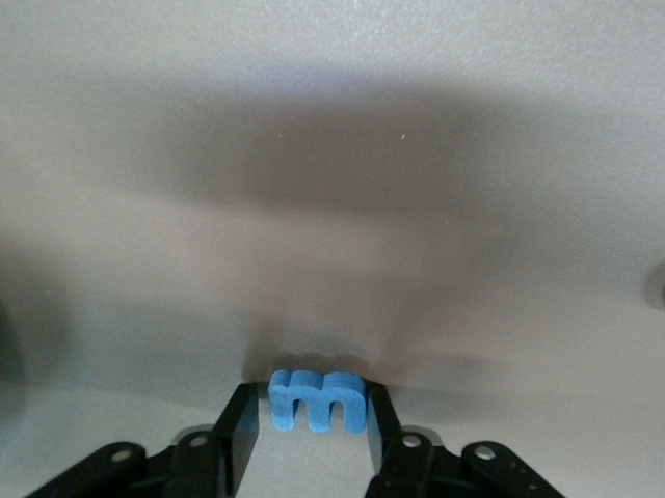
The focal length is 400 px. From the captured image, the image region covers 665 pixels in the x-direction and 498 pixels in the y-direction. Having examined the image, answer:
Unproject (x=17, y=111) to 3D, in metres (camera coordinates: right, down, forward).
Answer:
(-0.092, -0.041, 0.116)

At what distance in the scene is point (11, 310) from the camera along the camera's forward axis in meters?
0.147

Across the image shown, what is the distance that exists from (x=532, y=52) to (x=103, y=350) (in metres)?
0.171

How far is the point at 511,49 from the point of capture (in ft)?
0.329

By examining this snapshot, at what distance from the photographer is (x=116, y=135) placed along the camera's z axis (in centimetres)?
11.7

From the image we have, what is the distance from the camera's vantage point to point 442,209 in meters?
0.119

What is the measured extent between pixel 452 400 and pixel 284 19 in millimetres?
138

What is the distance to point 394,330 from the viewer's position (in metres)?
0.139

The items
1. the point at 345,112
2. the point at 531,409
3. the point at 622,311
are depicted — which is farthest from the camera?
the point at 531,409

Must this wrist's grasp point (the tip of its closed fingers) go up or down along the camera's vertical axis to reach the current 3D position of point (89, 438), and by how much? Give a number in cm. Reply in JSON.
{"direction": "down", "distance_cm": 1.9}

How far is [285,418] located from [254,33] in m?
0.127

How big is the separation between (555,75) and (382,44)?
45 millimetres

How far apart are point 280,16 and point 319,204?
0.051 metres

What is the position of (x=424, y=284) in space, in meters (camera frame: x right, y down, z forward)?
(0.029, 0.010, 0.130)

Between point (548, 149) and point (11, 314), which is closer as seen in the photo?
point (548, 149)

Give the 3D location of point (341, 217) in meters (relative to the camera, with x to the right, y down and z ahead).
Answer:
(0.002, -0.011, 0.123)

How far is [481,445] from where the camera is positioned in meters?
0.109

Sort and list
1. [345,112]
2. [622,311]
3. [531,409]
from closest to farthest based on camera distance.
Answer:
[345,112] → [622,311] → [531,409]

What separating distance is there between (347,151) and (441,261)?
0.045 meters

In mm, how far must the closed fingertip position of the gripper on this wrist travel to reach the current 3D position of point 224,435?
48

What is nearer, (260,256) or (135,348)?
(260,256)

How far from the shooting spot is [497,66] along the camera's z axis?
0.335 feet

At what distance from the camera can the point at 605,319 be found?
0.131m

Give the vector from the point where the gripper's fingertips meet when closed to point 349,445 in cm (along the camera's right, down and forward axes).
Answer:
(1.6, 1.7, 0.1)

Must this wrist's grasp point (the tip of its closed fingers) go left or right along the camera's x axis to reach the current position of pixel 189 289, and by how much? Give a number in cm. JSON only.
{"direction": "left", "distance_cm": 4.0}

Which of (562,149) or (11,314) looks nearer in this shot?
(562,149)

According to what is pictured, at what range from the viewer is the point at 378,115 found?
0.358ft
